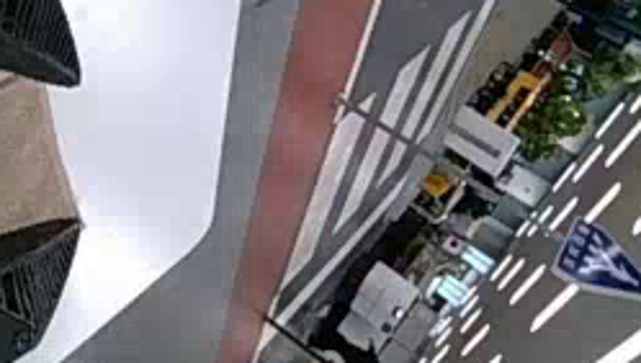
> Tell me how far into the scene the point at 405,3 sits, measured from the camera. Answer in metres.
The point at 405,3 is at a depth of 3.73 meters.
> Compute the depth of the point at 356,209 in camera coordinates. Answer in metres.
The point at 356,209 is at a depth of 6.42 meters.
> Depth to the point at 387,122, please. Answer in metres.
The point at 387,122 lies at roughly 5.18 meters from the camera.
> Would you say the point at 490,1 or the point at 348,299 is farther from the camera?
Checking the point at 490,1 against the point at 348,299, the farther from the camera turns out to be the point at 348,299.
